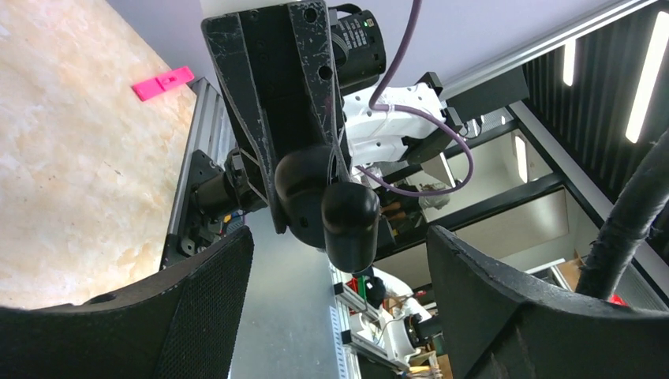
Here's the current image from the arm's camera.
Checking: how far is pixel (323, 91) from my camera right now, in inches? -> approx. 7.4 inches
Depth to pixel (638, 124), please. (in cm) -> approx. 285.7 centimetres
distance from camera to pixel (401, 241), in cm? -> approx. 452.1 centimetres
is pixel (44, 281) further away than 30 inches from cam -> no
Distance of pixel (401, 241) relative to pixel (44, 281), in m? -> approx. 4.405 metres
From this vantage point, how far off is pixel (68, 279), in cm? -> approx. 30.7 centimetres
